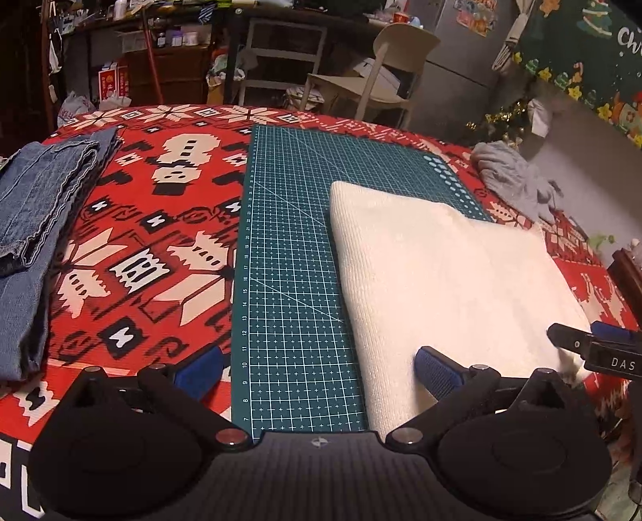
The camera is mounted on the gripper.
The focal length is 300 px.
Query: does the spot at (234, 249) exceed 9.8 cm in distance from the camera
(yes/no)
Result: Yes
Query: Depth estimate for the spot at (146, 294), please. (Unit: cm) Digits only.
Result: 16.7
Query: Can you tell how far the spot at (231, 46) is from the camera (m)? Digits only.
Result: 1.081
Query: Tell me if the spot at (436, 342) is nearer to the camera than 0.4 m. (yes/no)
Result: Yes
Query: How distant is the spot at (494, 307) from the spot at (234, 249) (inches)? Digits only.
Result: 7.7
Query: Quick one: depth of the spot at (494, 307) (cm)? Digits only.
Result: 19.3
